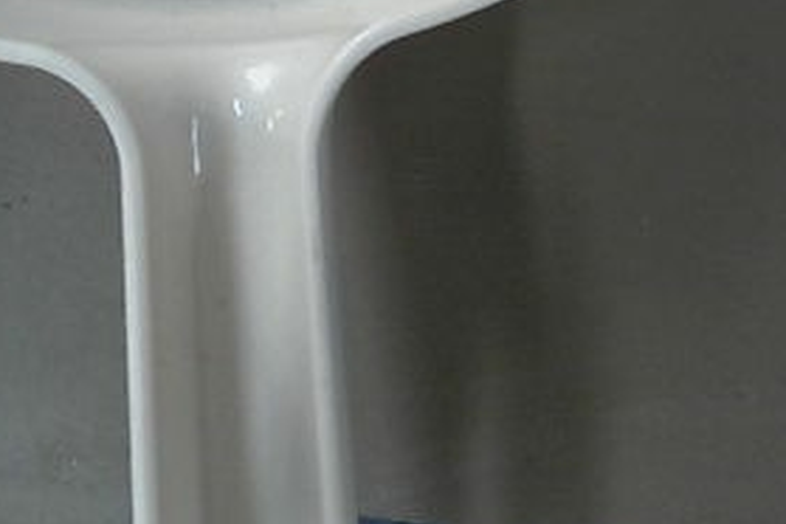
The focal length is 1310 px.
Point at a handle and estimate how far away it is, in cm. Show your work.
Position in the image: (240, 446)
Edge pixels: (134, 463), (348, 453)
Size in the image = √((348 − 134)² + (463 − 453)²) = 214 px
Physical size ≈ 2.9 cm
Distance = focal length × physical size ÷ size in the image = 1310 × 2.9 ÷ 214 = 17.8 cm
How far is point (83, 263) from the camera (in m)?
0.25
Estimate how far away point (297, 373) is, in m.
0.18
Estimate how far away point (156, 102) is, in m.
0.19
